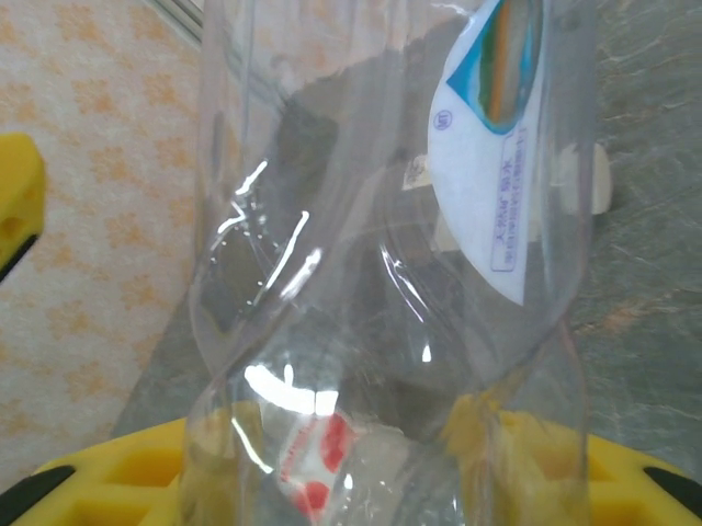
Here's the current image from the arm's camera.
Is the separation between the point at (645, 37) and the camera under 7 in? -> no
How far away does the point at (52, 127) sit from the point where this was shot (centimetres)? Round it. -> Estimated at 56 cm.
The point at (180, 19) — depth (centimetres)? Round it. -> 65 cm from the camera.
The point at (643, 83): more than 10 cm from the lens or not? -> yes
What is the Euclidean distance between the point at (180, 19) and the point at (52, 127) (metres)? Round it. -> approx 0.25 m
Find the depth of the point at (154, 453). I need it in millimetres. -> I'd say 70 mm.
